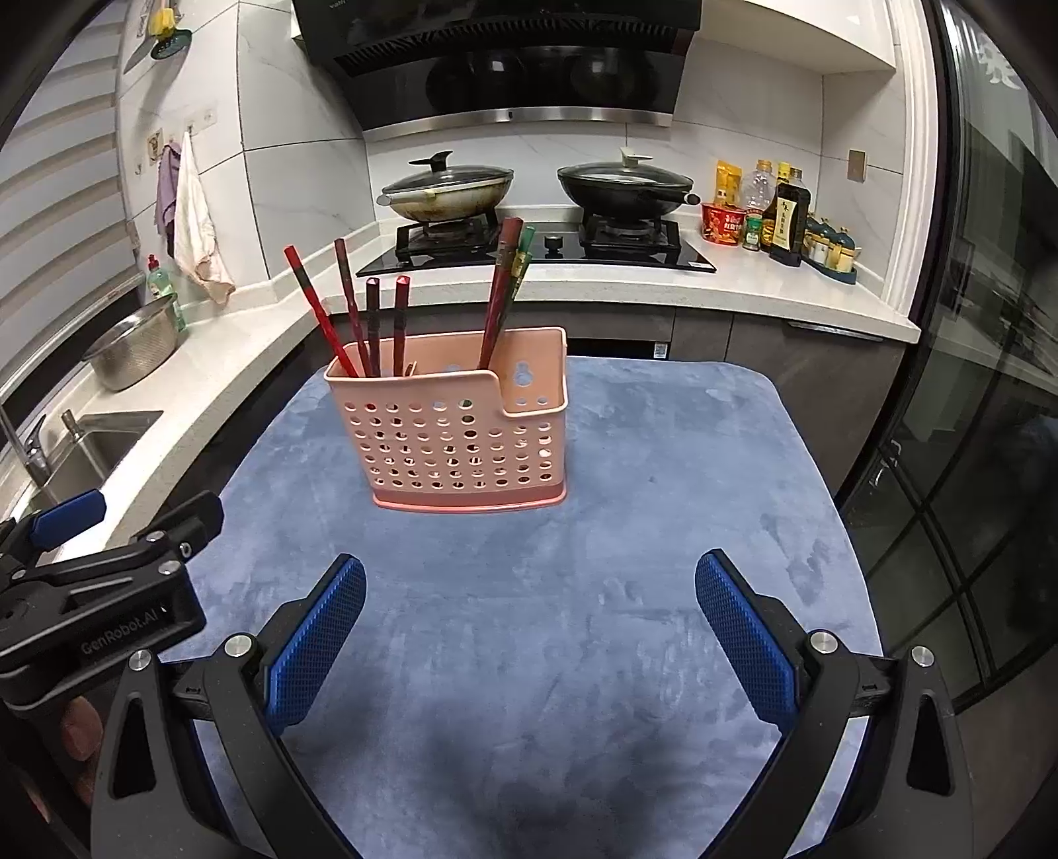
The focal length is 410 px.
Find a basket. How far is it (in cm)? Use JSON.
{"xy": [442, 439], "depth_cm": 31.3}
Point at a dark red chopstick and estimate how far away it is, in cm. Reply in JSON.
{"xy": [291, 254], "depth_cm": 25.2}
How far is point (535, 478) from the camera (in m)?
0.350
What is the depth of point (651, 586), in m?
0.302
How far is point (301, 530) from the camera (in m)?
0.353
